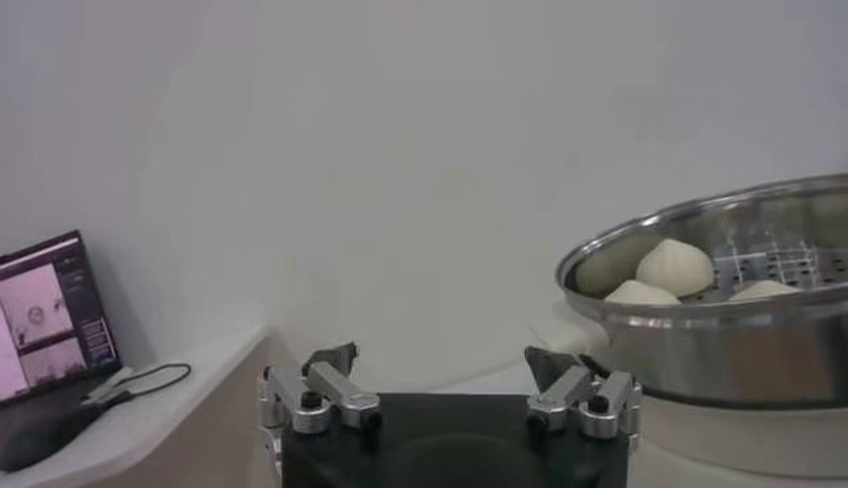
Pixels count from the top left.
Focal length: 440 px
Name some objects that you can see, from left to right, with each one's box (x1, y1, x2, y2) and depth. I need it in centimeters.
- black laptop: [0, 231, 121, 450]; 73.3 cm
- black computer mouse: [0, 404, 110, 472]; 48.8 cm
- silver metal steamer pot: [556, 174, 848, 410]; 25.6 cm
- white steamed bun: [604, 280, 681, 305]; 38.9 cm
- white steamed bun: [636, 239, 714, 297]; 45.1 cm
- white steamed bun: [730, 280, 800, 301]; 31.1 cm

